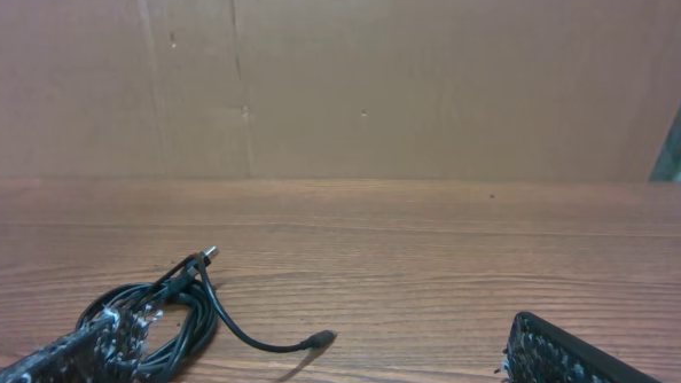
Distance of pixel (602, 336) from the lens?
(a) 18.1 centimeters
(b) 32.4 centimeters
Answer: b
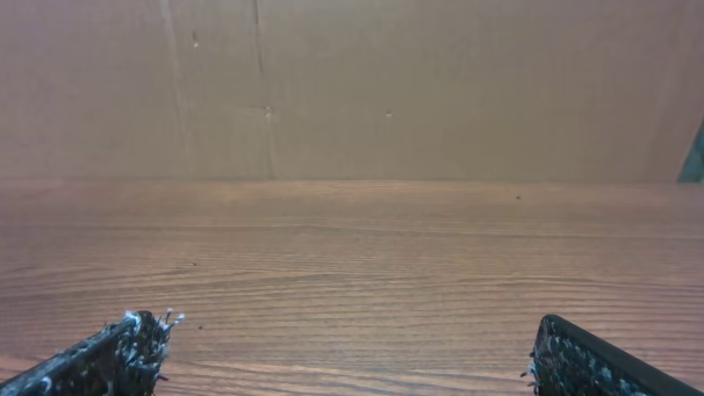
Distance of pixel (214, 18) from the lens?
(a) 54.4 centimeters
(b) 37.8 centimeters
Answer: a
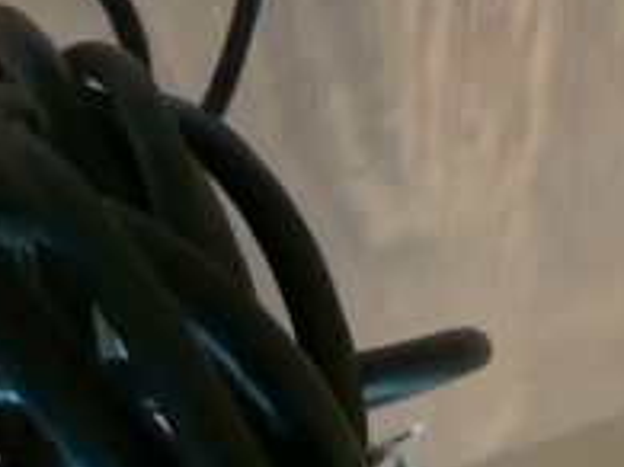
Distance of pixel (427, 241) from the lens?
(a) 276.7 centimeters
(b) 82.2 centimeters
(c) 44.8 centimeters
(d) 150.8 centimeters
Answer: c
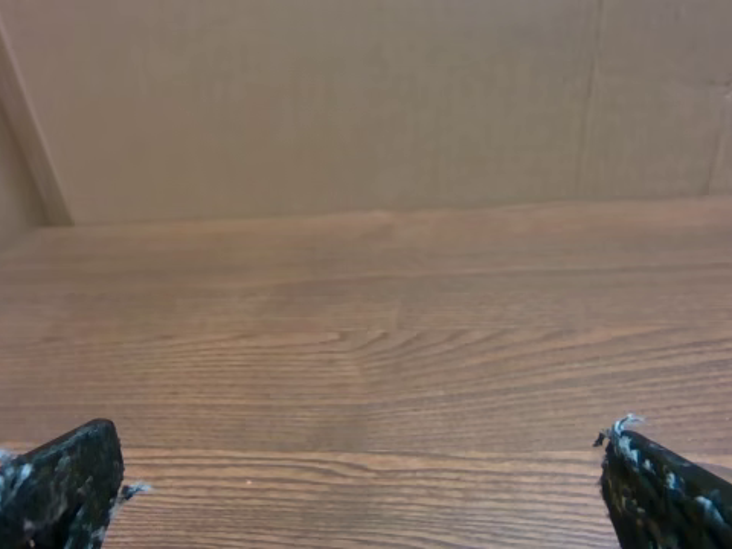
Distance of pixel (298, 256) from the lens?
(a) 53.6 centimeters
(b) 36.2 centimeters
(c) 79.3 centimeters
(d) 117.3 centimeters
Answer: a
